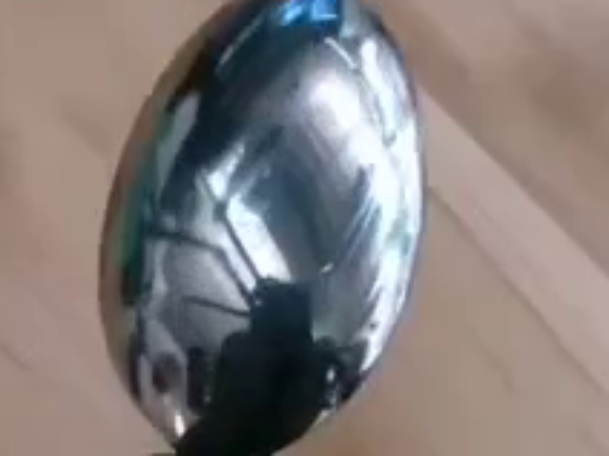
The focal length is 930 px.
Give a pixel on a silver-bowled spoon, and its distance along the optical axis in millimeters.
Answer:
[265,207], 100 millimeters

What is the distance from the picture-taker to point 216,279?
9.8 centimetres

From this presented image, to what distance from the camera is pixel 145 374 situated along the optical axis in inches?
3.87

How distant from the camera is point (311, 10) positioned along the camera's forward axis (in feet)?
0.355

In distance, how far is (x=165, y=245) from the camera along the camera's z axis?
0.098 m

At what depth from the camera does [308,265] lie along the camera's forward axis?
0.101 metres

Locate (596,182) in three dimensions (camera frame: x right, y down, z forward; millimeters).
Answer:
(43, -6, 156)

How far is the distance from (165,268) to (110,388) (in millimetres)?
50

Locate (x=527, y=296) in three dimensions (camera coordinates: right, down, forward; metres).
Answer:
(0.033, 0.011, 0.150)

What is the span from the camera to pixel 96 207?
5.91 inches

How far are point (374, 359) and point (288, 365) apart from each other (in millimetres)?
12

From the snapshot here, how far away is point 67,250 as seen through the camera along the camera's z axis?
0.484 ft

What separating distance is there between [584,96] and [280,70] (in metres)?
0.073

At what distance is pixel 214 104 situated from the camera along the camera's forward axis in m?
0.102

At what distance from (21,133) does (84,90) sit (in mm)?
13
